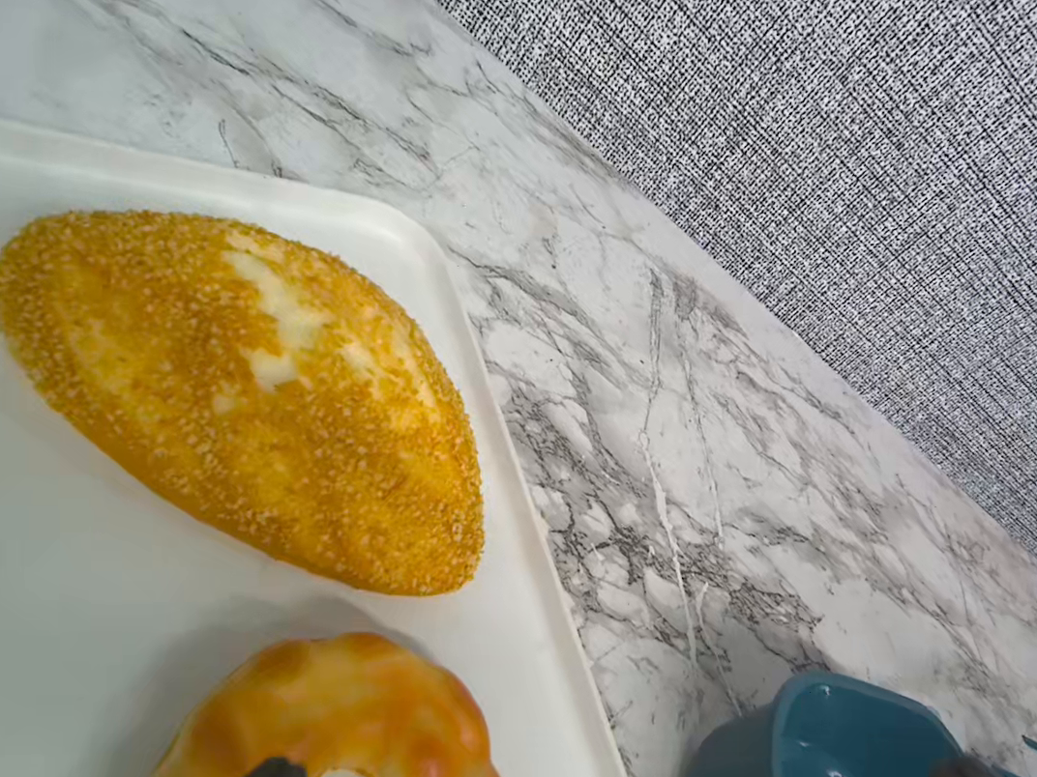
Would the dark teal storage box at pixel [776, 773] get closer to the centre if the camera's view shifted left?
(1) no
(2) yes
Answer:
(1) no
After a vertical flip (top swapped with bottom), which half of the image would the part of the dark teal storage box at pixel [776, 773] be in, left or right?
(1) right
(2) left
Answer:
(1) right
